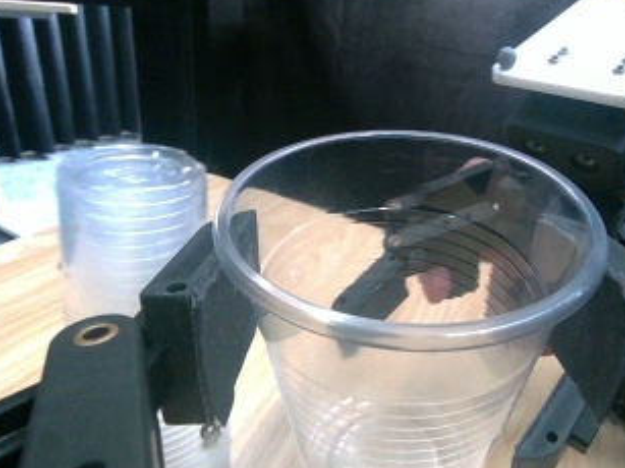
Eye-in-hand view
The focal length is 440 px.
Operator: Point (353,90) and point (247,373): distance (m)? Round it.
Robot: 1.1
Operator: Find the real distance, not the image one, between point (86,208) and point (611,137). In m, please. Round it.
Robot: 0.2
Operator: hey which is further back, point (200,157) or point (353,90)
Robot: point (200,157)
Operator: Farther one, point (611,137) or point (247,373)?
Robot: point (247,373)
Operator: what depth is point (224,82) at
In m, please. Round it.
Robot: 1.5
Operator: Which sits closer to the camera, point (86,208) or point (224,74), in this frame?
Robot: point (86,208)
Operator: Measure how far point (200,157) and point (224,74) are from each other. In m, please. Round it.
Robot: 0.3
